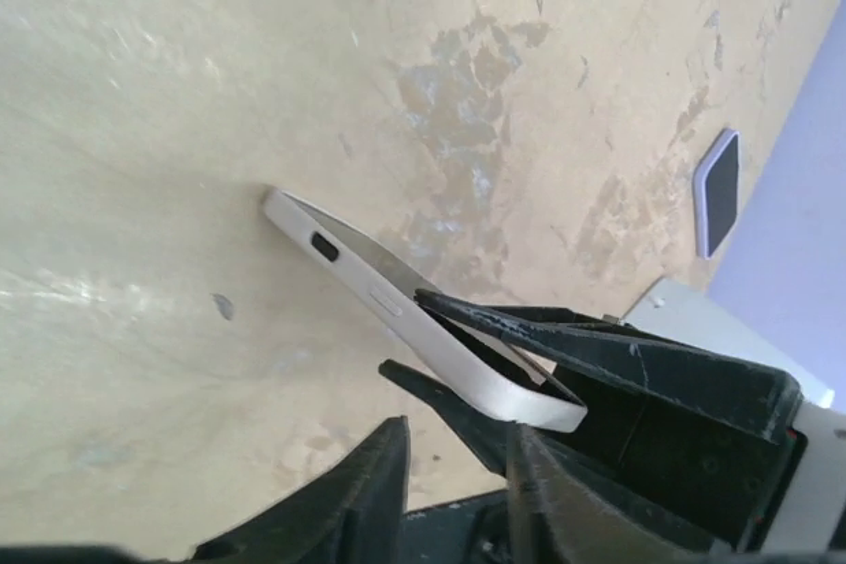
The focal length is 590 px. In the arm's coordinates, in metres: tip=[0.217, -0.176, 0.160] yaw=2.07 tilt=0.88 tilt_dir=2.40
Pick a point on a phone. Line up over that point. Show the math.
Phone: pixel (356, 259)
Spot straight below the gripper: (176, 251)
Offset right in the image ≈ 0.034 m
Offset up in the image ≈ 0.008 m
Image right, in the arm's axes = (cos(yaw), sin(yaw)) = (cos(2.07), sin(2.07)) = (-0.479, 0.878)
Image up, in the arm's axes = (-sin(yaw), cos(yaw)) = (-0.878, -0.479)
Move = offset right × image right + offset up × image up = 0.034 × (-0.479, 0.878) + 0.008 × (-0.878, -0.479) = (-0.023, 0.026) m
Goal = tip + move = (0.217, -0.176) + (-0.023, 0.026) = (0.194, -0.150) m
Distance to move = √((-0.023)² + 0.026²) = 0.035 m
Lined up before moving (within 0.02 m)? 0.035 ≥ 0.02, so no
